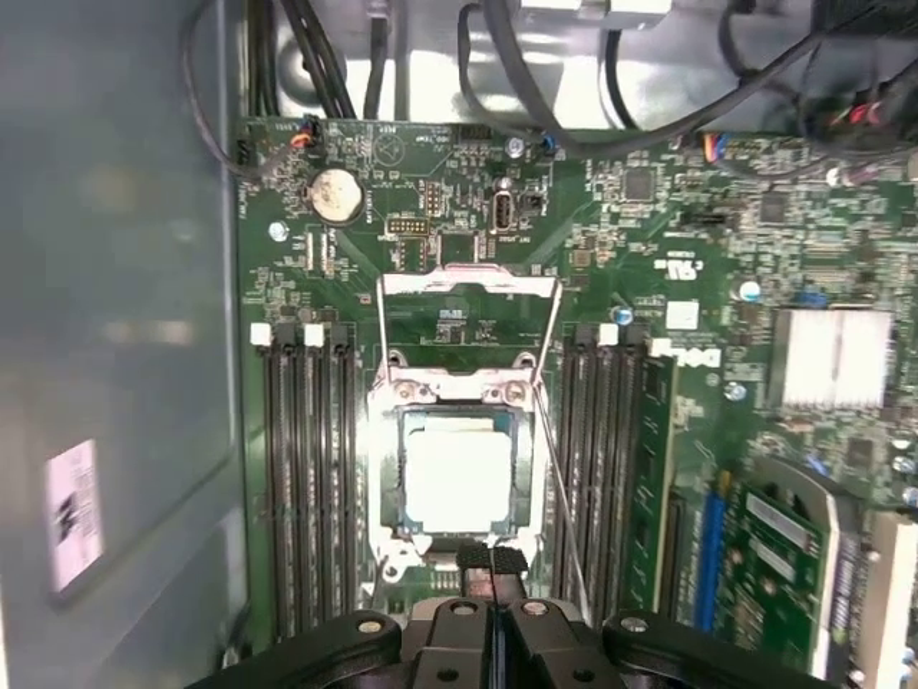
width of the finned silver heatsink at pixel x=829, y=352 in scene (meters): 0.05
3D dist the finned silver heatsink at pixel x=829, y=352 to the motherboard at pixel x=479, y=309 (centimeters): 15
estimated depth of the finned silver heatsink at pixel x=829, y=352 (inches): 9
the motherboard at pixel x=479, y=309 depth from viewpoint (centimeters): 24
